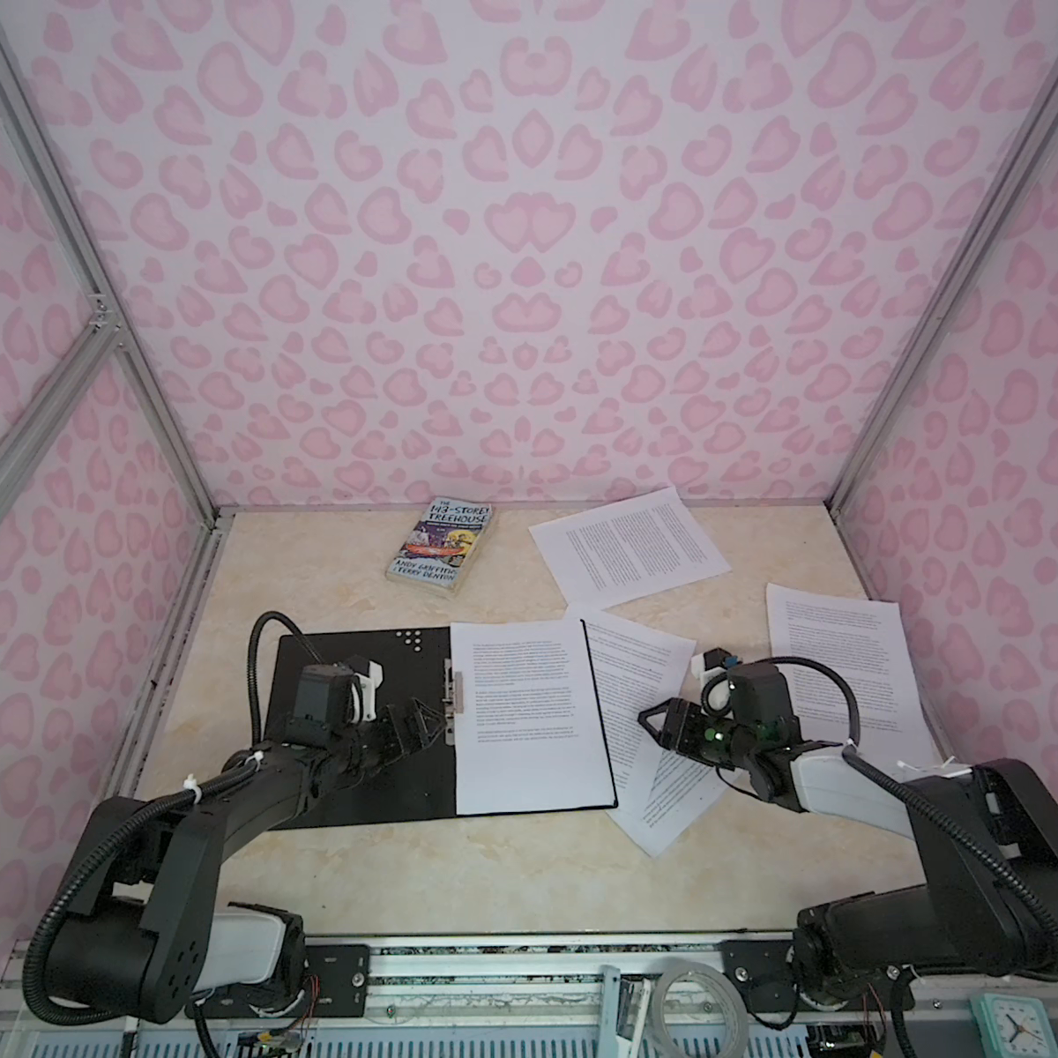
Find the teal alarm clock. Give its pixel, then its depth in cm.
(1008, 1024), 69.8 cm
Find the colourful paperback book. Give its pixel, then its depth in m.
(436, 550), 1.133 m
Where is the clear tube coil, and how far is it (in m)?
(734, 1042), 0.672 m
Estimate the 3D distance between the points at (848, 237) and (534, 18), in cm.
50.1
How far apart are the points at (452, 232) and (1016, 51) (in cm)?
67.7
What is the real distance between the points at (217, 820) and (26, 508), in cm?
58.8
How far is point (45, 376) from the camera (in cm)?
83.5
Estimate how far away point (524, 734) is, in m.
0.938
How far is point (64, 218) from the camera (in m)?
0.838
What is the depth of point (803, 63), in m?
0.764
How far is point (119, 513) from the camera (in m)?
1.008
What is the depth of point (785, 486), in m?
1.257
